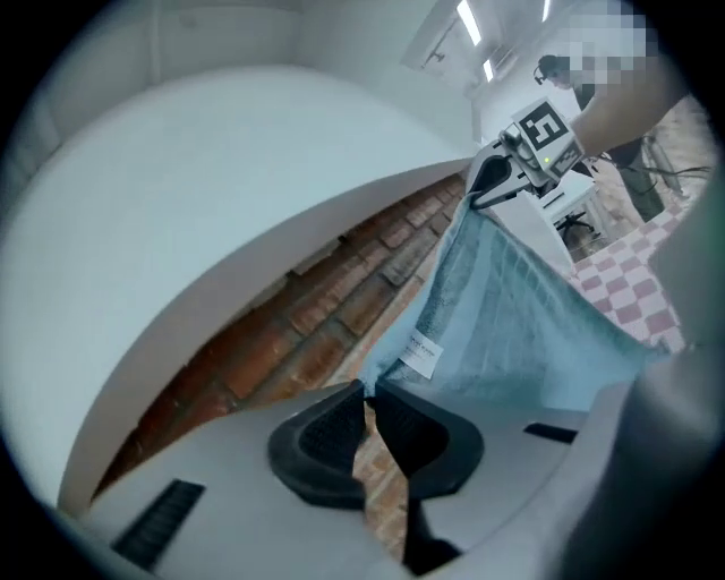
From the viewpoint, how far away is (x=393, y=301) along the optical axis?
1.033 feet

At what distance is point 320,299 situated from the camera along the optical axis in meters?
0.266

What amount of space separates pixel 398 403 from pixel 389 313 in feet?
0.738

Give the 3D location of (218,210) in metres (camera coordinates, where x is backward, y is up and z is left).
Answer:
(-0.117, 0.076, 0.135)

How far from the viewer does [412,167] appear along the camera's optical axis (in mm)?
271

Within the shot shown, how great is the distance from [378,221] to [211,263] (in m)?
0.345

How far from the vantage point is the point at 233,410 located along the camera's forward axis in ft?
0.545

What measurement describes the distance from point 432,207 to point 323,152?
41.3 cm

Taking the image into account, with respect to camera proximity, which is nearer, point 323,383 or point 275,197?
point 275,197

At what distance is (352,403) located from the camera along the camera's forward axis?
0.087 meters

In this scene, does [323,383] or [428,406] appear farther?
[323,383]

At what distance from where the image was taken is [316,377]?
223 mm

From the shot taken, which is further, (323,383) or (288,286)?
(288,286)

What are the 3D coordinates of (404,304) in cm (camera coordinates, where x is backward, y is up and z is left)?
(-32.4, -2.0, -7.6)

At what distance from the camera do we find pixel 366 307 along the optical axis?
29.1 centimetres

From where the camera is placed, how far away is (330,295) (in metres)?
0.275

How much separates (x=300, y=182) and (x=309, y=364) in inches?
9.13

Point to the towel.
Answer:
[509,329]
